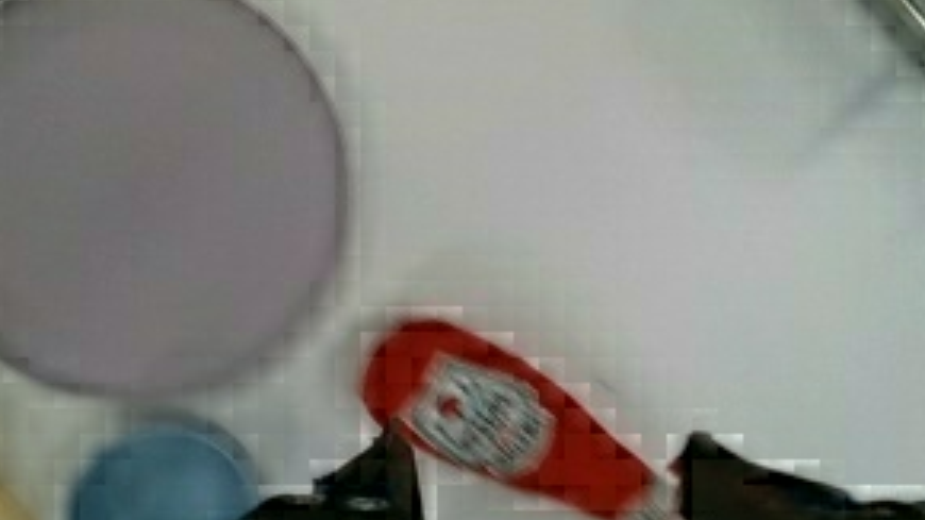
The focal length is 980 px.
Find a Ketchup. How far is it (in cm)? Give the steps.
Pixel: (508, 435)
Opposite edges: (370, 352), (663, 499)
Apparent size = sqrt((663 - 370)^2 + (499 - 352)^2) = 328 px
Physical size: about 18.8 cm
Depth = focal length * physical size / apparent size = 980 * 18.8 / 328 = 56.2 cm
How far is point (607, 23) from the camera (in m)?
0.589
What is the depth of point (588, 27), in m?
0.589
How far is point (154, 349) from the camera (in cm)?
57.2
